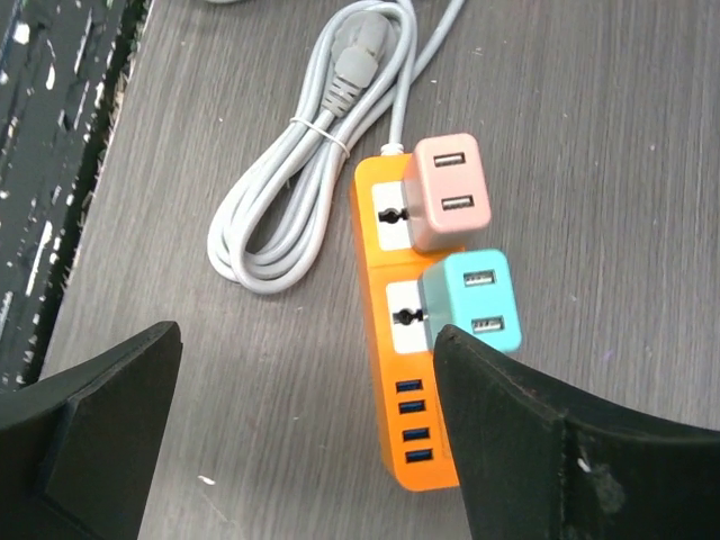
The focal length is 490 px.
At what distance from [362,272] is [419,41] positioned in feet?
0.480

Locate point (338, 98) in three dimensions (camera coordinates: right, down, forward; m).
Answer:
(-0.012, -0.087, 0.249)

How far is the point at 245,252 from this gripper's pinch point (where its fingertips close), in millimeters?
106

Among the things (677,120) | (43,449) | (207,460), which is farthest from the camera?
(677,120)

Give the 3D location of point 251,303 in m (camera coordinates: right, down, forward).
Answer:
(-0.058, 0.018, 0.254)

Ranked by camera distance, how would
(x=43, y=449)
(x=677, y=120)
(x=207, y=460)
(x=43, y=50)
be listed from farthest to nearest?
1. (x=677, y=120)
2. (x=43, y=50)
3. (x=207, y=460)
4. (x=43, y=449)

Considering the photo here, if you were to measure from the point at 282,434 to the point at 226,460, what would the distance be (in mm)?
31

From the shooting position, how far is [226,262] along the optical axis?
0.802 ft

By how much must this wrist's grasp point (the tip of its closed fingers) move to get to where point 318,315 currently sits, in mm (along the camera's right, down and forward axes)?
(-4, 4, 109)

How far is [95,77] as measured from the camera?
0.264m

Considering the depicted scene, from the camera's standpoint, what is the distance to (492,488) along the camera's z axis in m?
0.103

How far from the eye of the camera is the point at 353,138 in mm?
262

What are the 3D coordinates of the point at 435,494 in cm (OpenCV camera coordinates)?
(3.8, 11.3, 24.8)

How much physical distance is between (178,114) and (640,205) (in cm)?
26.6

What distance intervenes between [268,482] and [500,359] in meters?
0.172

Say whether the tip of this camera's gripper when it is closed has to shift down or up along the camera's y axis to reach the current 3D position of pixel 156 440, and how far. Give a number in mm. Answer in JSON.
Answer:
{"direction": "down", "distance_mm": 26}

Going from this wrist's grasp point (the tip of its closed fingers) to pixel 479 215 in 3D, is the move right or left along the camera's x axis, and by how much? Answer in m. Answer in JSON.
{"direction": "right", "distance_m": 0.064}

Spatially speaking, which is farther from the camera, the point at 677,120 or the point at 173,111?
the point at 677,120

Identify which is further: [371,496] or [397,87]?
[397,87]

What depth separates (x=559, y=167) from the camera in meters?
0.287

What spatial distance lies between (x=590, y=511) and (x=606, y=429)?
1.1 centimetres

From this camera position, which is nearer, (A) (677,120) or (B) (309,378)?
(B) (309,378)

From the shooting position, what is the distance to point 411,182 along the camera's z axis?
0.215 metres

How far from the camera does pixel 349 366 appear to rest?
25.4 centimetres

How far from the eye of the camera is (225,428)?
241 millimetres

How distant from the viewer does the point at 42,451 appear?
0.235 ft

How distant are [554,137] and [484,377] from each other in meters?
0.224
